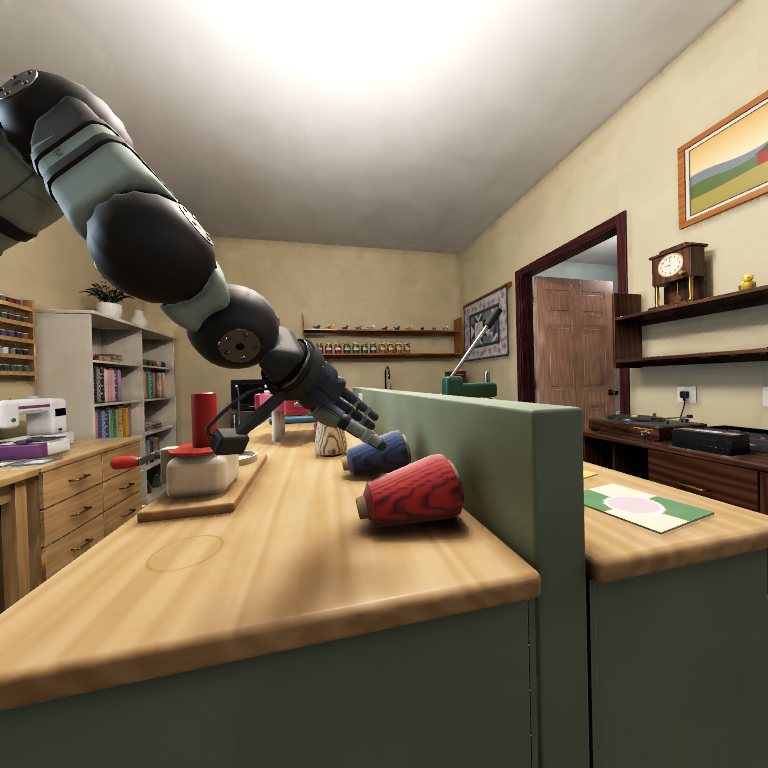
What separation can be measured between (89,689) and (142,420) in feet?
10.065

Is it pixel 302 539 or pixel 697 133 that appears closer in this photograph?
pixel 302 539

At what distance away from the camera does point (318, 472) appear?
0.608 metres

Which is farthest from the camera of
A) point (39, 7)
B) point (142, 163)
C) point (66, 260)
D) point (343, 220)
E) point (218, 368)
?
point (218, 368)

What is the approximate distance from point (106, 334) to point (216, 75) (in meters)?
2.130

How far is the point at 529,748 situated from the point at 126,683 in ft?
1.176

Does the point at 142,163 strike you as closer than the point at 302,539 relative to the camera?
Yes

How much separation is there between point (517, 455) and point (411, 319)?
11.885ft

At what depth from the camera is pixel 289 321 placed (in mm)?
3492

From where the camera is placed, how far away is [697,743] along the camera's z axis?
336mm

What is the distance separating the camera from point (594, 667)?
305 millimetres

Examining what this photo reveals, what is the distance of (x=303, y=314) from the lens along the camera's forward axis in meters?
3.526

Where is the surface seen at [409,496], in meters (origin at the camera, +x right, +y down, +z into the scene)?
(0.030, 0.133, 0.356)

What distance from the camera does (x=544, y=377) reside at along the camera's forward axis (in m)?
2.806

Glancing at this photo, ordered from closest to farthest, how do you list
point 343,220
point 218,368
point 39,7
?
point 39,7
point 343,220
point 218,368

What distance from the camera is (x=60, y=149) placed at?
218 mm

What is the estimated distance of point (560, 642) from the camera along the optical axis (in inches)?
11.67

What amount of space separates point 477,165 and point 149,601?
2938mm

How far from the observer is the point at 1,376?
172.3 centimetres

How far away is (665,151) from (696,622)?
2.324 m

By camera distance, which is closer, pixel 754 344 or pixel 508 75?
pixel 754 344

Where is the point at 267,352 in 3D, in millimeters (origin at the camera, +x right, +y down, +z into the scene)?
(-99, -27, 255)

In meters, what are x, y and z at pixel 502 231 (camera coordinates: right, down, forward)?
(1.203, -1.548, 3.047)
